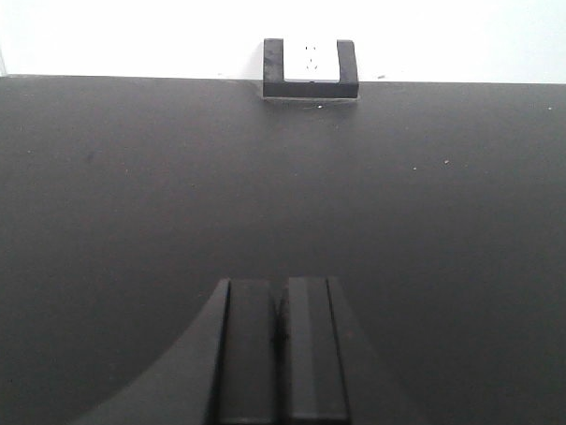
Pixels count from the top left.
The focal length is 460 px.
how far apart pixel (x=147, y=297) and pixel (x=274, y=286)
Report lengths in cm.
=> 9 cm
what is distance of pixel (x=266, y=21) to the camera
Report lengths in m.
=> 0.73 m
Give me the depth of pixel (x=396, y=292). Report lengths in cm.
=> 35 cm
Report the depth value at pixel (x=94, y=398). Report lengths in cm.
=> 27 cm
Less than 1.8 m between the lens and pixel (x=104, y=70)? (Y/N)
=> Y
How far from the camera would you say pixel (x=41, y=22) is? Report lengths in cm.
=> 71 cm
